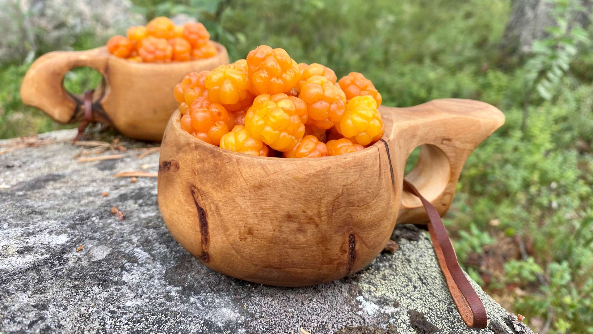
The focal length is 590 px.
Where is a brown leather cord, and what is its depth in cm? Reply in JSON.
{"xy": [452, 267], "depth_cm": 21.3}
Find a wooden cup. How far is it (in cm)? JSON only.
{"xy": [312, 196], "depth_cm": 17.9}
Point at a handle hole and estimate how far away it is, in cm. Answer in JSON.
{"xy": [426, 174], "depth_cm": 25.2}
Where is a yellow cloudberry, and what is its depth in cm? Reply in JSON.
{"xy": [277, 120], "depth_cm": 17.7}
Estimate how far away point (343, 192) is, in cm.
18.2
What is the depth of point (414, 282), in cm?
21.8
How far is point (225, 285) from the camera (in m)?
0.205
